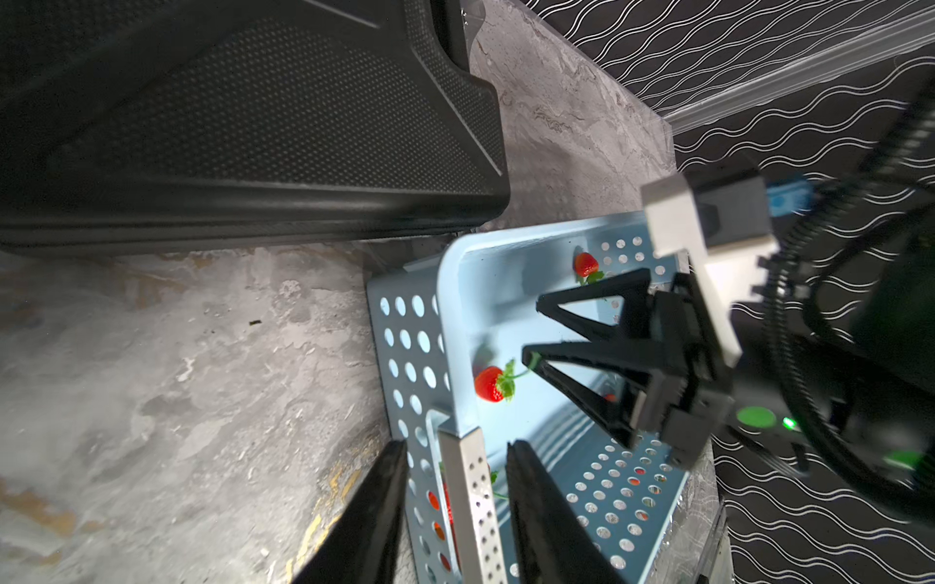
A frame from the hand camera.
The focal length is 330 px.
(1) How far is it, along the gripper's heading, from the fingertips to the black case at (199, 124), in centimetres? No need to be exact.
Solution: 3cm forward.
(2) Give the lateral move that would center the gripper on the black case. Answer in centimetres. No need to be exact.
Solution: Maybe 7cm to the left.
(3) Is the target, the strawberry at (582, 264), left or right of where the fingers are?
Solution: I'd say right.
